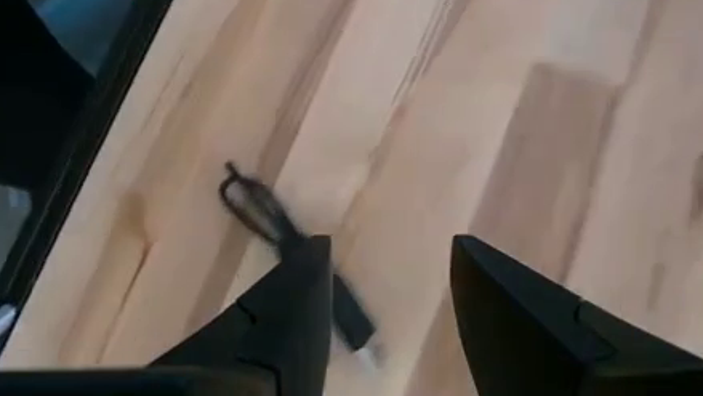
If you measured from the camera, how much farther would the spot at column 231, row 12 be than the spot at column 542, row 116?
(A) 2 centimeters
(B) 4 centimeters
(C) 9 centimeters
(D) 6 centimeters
(B)
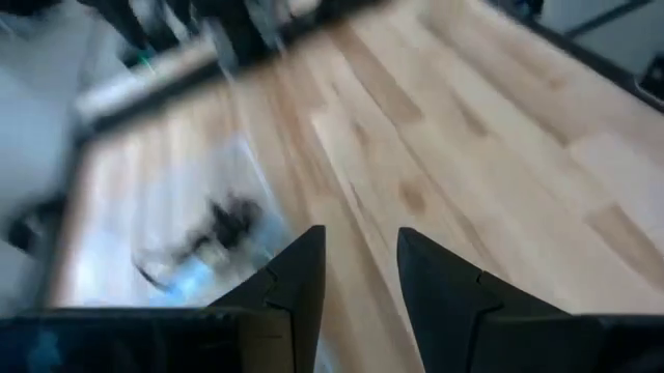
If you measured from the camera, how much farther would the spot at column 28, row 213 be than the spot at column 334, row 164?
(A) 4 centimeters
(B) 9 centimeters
(B)
